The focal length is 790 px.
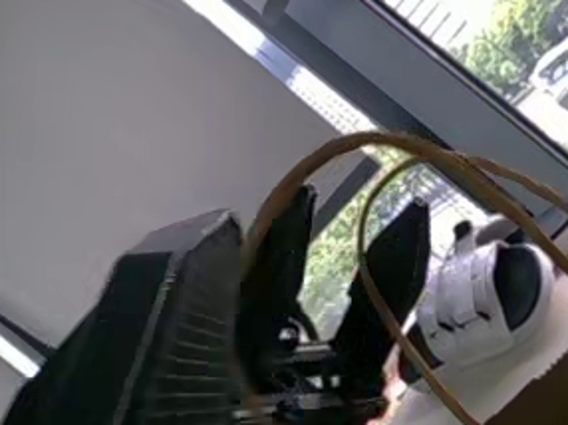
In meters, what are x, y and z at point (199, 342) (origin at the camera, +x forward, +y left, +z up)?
(0.086, 0.009, -0.014)

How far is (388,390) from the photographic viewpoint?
30.4 centimetres

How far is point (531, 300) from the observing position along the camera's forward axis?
0.683 metres

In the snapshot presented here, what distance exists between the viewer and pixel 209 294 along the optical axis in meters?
0.091

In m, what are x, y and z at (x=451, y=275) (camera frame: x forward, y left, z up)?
(0.728, -0.157, -0.058)

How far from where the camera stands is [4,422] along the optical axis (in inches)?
2.82

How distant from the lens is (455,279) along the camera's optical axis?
72.3cm

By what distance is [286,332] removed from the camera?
0.293 metres

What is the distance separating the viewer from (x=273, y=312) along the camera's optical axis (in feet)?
0.933

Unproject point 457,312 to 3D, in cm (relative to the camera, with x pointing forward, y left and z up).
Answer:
(71.8, -16.0, -9.2)

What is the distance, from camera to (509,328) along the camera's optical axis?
2.280 feet

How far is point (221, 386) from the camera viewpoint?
0.093 metres
